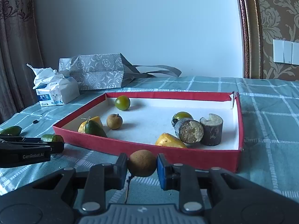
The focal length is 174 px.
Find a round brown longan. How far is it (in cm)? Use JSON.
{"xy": [141, 163], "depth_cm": 11.8}
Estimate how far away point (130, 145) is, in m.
0.221
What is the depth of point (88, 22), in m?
0.849
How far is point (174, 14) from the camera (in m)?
0.670
